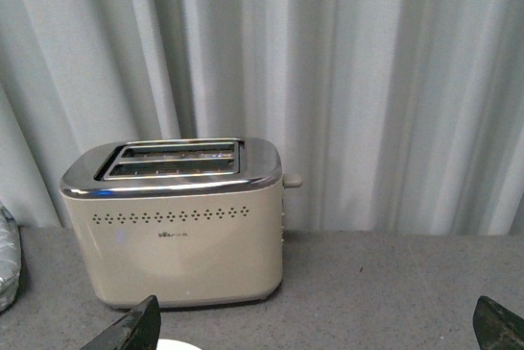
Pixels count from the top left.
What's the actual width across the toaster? 0.241 metres
